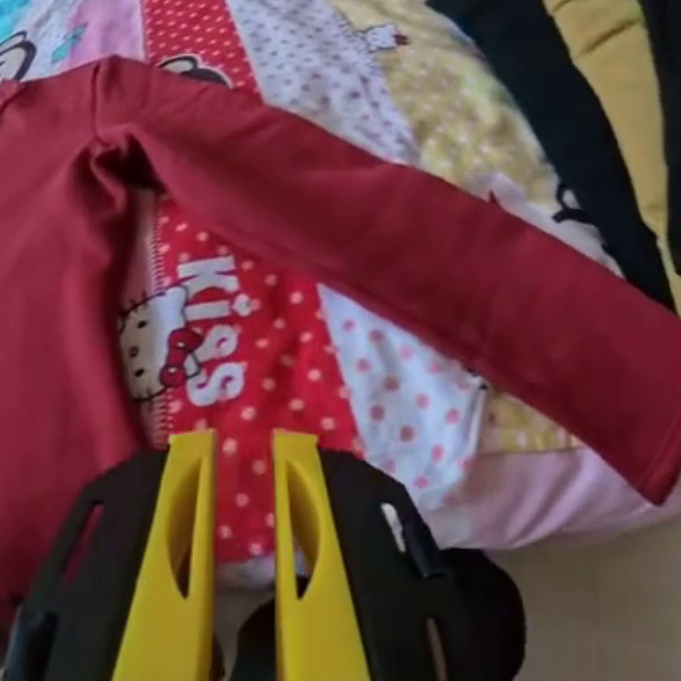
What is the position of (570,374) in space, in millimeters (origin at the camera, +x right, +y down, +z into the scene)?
(139, 14, 266)

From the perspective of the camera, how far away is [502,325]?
11.10 inches

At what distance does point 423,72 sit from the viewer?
41.0cm

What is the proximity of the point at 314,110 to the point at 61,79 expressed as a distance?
0.30 m

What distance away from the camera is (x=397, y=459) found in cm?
24.6

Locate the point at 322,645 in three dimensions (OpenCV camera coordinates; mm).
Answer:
(-1, 47, 62)

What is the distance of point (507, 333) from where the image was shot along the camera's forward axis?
0.916ft

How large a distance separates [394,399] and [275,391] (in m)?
0.07

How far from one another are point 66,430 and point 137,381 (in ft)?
0.18

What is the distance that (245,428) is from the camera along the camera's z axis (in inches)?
9.74

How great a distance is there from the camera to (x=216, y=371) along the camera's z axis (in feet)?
0.86

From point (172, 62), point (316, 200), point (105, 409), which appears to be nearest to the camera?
point (105, 409)

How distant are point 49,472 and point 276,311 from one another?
0.17m

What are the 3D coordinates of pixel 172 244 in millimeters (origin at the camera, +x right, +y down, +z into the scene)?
(-115, -72, 312)

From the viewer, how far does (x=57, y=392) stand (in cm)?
25.1

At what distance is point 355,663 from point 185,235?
306mm

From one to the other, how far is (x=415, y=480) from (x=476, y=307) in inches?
4.53

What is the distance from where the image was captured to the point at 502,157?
0.37 m

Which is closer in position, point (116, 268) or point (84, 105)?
point (116, 268)

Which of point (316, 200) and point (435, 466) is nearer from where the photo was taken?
point (435, 466)

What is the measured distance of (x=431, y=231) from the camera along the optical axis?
314mm

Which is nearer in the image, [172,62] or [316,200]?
[316,200]

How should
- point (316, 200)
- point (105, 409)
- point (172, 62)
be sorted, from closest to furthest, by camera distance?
point (105, 409) → point (316, 200) → point (172, 62)
